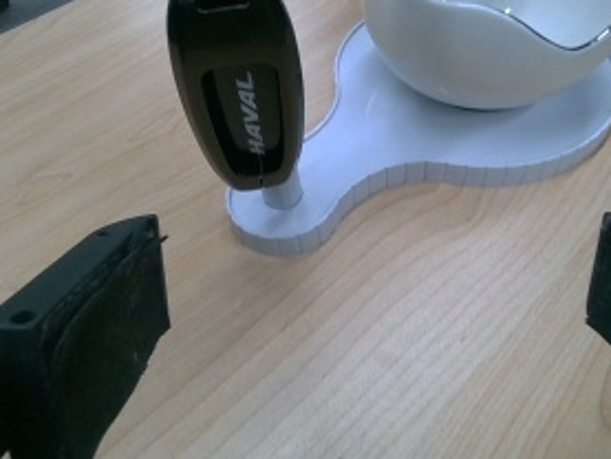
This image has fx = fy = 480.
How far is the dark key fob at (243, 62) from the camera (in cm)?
15.1
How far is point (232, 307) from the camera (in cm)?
22.0
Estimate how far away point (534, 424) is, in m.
0.18
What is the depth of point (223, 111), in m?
0.16
